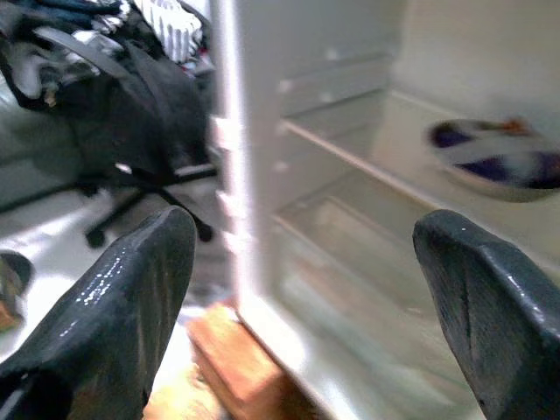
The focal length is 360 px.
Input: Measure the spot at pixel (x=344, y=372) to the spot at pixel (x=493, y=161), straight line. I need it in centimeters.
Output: around 42.3 cm
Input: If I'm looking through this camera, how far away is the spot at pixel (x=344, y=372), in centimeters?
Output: around 60.9 cm
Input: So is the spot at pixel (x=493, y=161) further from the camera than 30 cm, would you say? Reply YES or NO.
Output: YES
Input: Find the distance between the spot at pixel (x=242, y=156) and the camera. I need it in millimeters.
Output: around 463 mm
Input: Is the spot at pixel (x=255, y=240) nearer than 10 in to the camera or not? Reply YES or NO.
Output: NO
